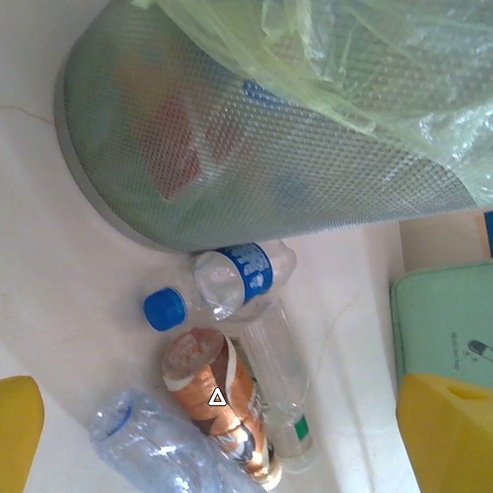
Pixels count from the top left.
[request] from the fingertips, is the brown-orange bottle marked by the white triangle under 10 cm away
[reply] No
